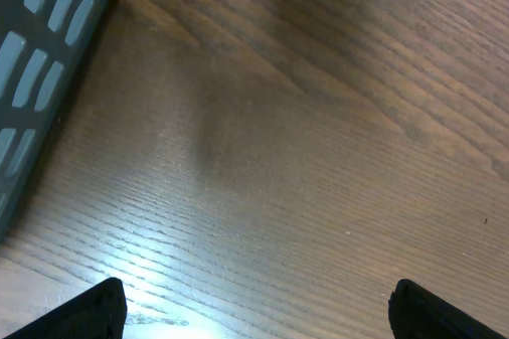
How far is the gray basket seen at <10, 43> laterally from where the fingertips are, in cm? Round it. 9 centimetres to the left
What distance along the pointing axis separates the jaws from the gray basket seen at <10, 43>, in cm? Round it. about 5 centimetres
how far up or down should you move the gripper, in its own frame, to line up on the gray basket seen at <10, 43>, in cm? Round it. 7 centimetres up
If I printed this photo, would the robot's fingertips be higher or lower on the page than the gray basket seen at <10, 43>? lower
